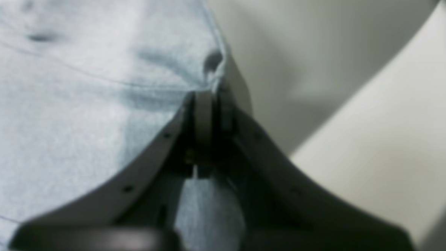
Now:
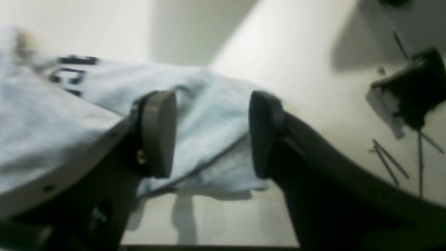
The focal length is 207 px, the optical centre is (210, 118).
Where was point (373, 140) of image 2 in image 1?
out of view
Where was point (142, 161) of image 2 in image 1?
on the gripper
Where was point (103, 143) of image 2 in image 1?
on the gripper
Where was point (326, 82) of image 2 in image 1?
out of view
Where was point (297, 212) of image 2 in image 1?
on the gripper
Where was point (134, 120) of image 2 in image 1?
on the gripper
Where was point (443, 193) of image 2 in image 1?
out of view
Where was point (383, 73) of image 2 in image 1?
out of view
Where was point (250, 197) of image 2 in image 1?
out of view
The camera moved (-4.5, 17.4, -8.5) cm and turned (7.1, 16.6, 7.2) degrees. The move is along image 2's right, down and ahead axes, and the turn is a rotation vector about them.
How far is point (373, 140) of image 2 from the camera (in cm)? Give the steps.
Same point in image 1: out of view, so can't triangulate
Depth ~ 23.3 cm
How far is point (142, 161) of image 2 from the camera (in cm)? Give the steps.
Same point in image 1: it moves with the camera, so can't triangulate
Depth ~ 8.9 cm
